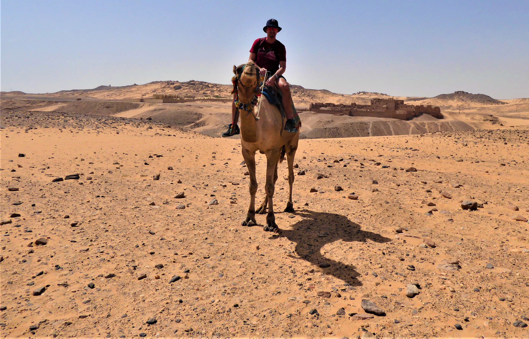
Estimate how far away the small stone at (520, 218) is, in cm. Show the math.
Endpoints: (511, 218), (527, 220)
Actual size ≈ 30.0 cm
Apparent size = √((527 − 511)² + (220 − 218)²) = 16 px
Focal length ≈ 350 px
Depth = focal length × actual size ÷ apparent size = 350 × 30.0 ÷ 16 = 656.2 cm
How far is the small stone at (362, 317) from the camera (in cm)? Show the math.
Endpoints: (351, 317), (373, 315)
Actual size ≈ 23.8 cm
Apparent size = √((373 − 351)² + (317 − 315)²) = 22 px
Depth = focal length × actual size ÷ apparent size = 350 × 23.8 ÷ 22 = 378.6 cm
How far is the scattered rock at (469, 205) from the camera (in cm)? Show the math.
Endpoints: (460, 204), (477, 206)
Actual size ≈ 33.7 cm
Apparent size = √((477 − 460)² + (206 − 204)²) = 17 px
Depth = focal length × actual size ÷ apparent size = 350 × 33.7 ÷ 17 = 693.8 cm
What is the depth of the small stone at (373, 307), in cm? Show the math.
Endpoints: (361, 302), (385, 315)
Actual size ≈ 29.7 cm
Apparent size = √((385 − 361)² + (315 − 302)²) = 27 px
Depth = focal length × actual size ÷ apparent size = 350 × 29.7 ÷ 27 = 385.0 cm
